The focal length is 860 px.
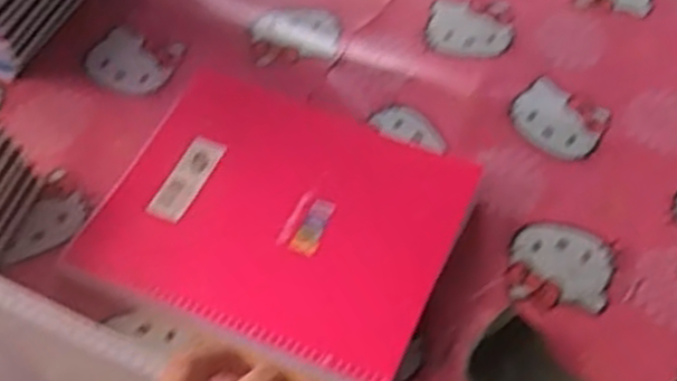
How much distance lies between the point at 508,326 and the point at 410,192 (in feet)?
0.43

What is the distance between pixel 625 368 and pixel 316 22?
15.86 inches

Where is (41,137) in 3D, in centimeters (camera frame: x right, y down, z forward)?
(-23.8, -4.2, 71.7)

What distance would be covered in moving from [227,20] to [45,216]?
23.9 cm

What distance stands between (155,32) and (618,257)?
44.3cm

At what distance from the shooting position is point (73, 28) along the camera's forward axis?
2.583 feet

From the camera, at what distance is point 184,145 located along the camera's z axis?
26.99 inches

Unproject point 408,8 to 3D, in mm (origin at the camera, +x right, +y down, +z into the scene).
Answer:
(65, -168, 792)

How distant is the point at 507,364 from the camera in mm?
582

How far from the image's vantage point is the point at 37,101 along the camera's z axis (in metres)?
0.74

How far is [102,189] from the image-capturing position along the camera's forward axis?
0.68 meters

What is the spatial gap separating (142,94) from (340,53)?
0.567 ft

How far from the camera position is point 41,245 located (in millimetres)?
662

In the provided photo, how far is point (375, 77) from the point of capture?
2.451 feet

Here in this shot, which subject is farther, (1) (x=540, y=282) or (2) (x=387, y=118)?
(2) (x=387, y=118)

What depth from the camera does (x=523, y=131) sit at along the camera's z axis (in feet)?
2.33

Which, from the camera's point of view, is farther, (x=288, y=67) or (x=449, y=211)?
(x=288, y=67)

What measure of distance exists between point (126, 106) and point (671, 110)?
462 millimetres

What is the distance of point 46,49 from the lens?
769mm

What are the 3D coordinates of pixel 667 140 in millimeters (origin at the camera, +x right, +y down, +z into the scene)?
(275, -42, 702)

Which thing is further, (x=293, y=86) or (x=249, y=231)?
(x=293, y=86)
